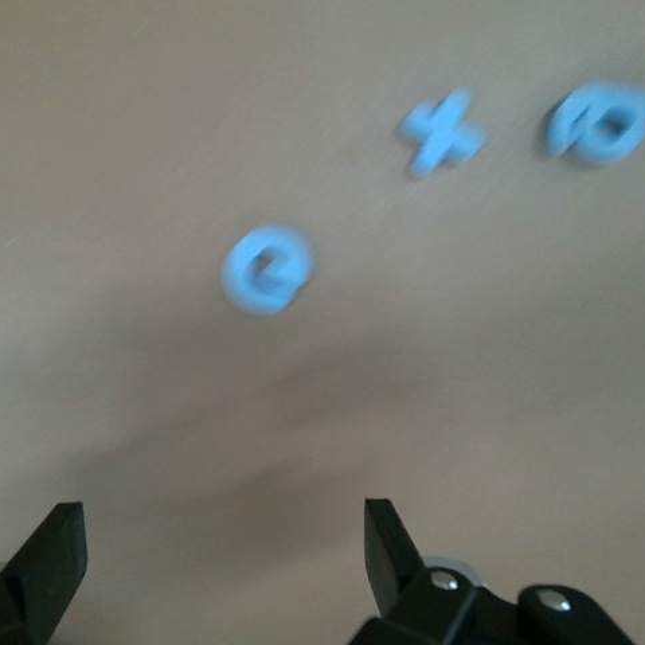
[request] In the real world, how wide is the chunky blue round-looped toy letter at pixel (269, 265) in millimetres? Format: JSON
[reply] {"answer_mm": 31}
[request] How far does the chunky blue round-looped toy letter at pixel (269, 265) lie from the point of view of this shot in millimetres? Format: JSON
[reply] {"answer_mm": 215}
